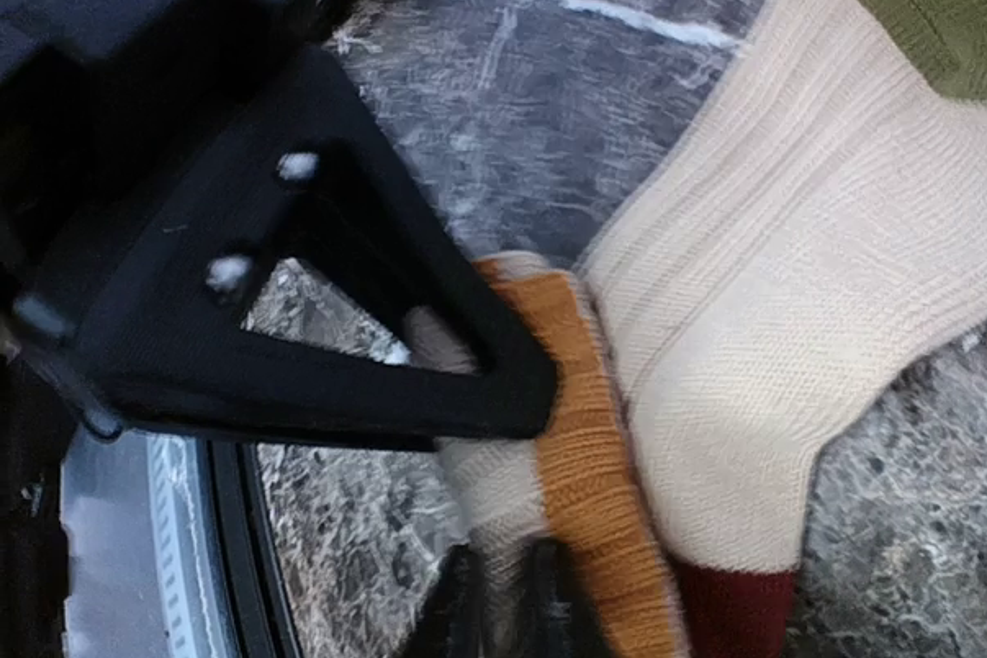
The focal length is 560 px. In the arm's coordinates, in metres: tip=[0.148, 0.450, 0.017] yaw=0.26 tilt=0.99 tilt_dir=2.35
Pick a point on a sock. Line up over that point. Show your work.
Sock: pixel (845, 211)
Where the gripper would land: (510, 567)
Offset right in the picture ≈ 0.065 m
Offset up in the picture ≈ 0.058 m
Picture right, in the arm's axes = (cos(yaw), sin(yaw)) = (cos(0.26), sin(0.26)) = (0.966, 0.257)
Picture up, in the arm's axes = (-sin(yaw), cos(yaw)) = (-0.257, 0.966)
Move = offset right × picture right + offset up × picture up = 0.065 × (0.966, 0.257) + 0.058 × (-0.257, 0.966) = (0.048, 0.073) m
Goal = tip + move = (0.148, 0.450) + (0.048, 0.073) = (0.196, 0.523) m
Length of the move = √(0.048² + 0.073²) = 0.087 m
Lined up before the move (within 0.02 m)? 0.087 ≥ 0.02, so no
